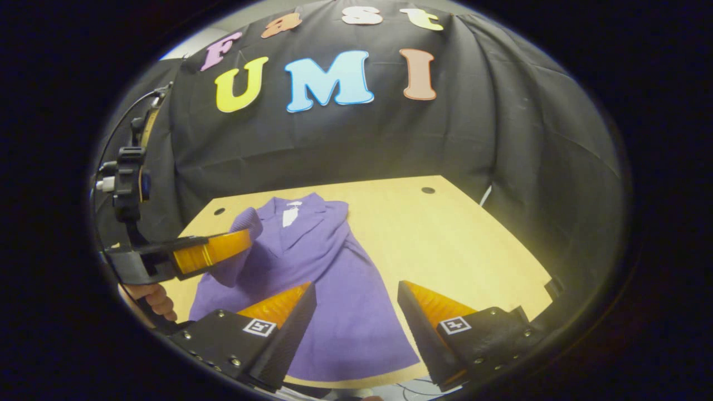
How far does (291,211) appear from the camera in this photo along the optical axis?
54.0 centimetres

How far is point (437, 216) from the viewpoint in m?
0.492

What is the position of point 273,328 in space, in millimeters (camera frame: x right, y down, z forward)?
(-42, 70, 62)

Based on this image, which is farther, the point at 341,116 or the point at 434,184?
the point at 434,184

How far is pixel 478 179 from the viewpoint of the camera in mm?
738

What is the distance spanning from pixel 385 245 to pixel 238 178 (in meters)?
0.744

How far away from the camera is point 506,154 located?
55.2 centimetres

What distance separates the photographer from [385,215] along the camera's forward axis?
0.513 m

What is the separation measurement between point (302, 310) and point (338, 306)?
0.653 feet

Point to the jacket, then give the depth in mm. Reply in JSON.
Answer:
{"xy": [340, 300], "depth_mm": 275}

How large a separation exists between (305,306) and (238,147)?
81.8cm

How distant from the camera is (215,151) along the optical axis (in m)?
0.623

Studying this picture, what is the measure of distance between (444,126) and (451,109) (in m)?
0.102

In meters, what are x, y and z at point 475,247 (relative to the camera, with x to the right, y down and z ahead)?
(0.292, 0.119, 0.361)

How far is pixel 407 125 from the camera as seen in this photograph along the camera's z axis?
0.638 m

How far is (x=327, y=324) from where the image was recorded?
22.7 cm

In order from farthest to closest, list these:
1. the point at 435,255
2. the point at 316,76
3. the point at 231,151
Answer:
the point at 231,151, the point at 316,76, the point at 435,255

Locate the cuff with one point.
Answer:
(245, 223)

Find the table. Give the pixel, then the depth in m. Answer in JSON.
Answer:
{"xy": [463, 244], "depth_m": 0.376}

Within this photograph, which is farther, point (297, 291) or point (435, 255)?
point (435, 255)
